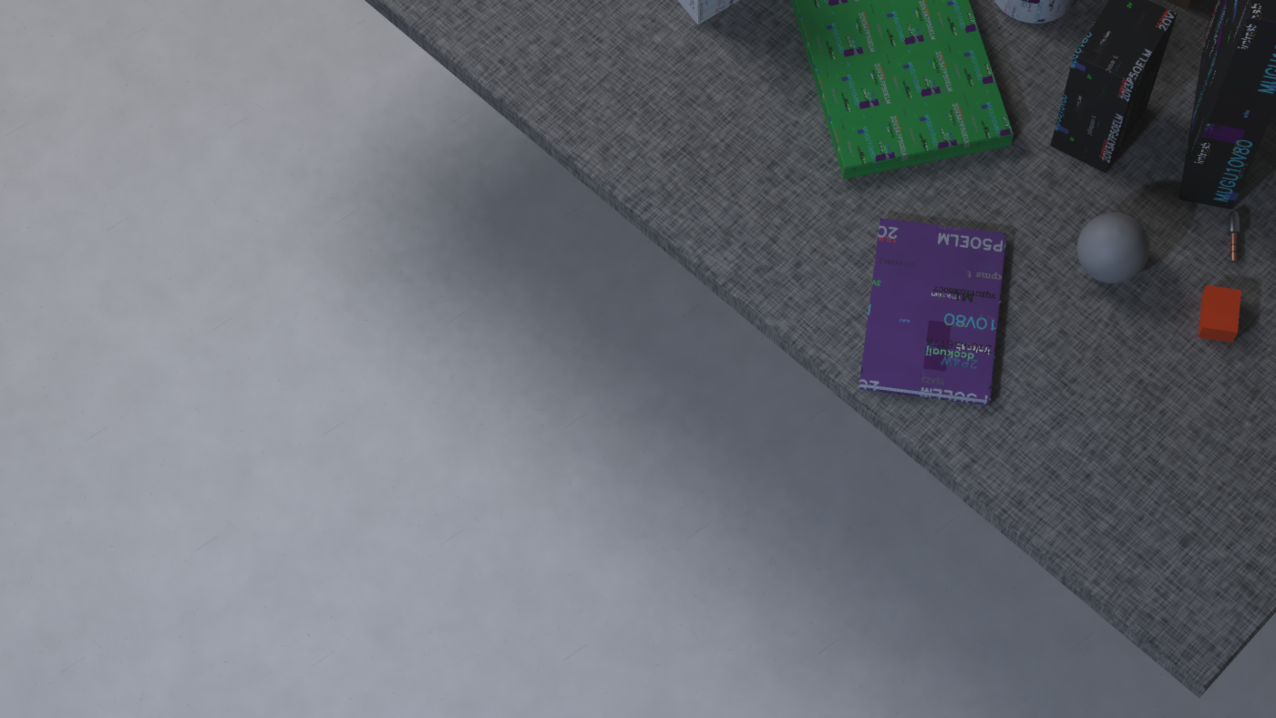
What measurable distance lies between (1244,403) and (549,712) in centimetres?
95.2

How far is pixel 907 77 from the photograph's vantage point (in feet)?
7.077

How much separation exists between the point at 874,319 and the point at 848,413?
27.36 inches

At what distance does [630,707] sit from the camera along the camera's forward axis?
258.9cm

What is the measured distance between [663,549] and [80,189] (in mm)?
932

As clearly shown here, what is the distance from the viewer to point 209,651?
8.651 ft

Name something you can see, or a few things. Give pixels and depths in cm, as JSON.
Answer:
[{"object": "block", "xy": [1219, 313], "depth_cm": 203.8}, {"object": "plug", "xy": [1233, 233], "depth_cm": 208.7}]

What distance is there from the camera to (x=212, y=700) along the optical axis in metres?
2.611

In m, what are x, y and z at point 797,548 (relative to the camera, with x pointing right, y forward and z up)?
(0.193, 2.668, -0.230)

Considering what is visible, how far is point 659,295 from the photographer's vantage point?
2823 mm

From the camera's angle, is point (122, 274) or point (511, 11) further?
point (122, 274)

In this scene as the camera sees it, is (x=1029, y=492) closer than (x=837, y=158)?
Yes

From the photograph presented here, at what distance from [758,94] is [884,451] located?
68.1cm

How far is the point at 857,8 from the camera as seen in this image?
7.199ft

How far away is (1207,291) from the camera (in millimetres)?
2048

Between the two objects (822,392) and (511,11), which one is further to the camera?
(822,392)

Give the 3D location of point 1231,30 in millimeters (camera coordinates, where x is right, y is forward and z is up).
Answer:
(526, 1944, 291)

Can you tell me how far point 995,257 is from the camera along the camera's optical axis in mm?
2081
